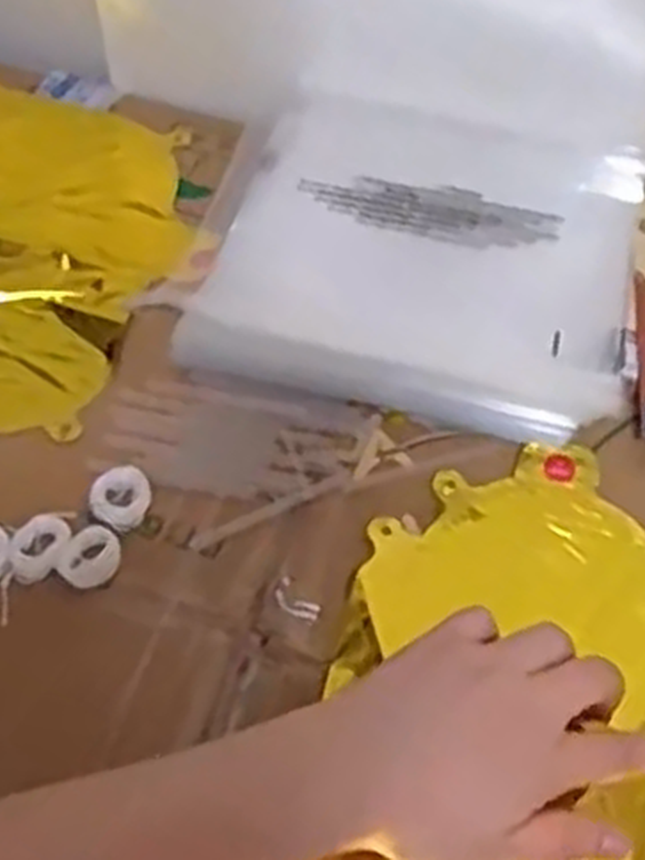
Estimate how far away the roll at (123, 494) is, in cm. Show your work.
Edges: (120, 465), (120, 533)
True span ~ 3.0 cm
Span in the image = 533 - 465 = 68 px
Focal length ~ 1140 px
Depth = focal length * true span / span in the image = 1140 * 3.0 / 68 = 50.3 cm
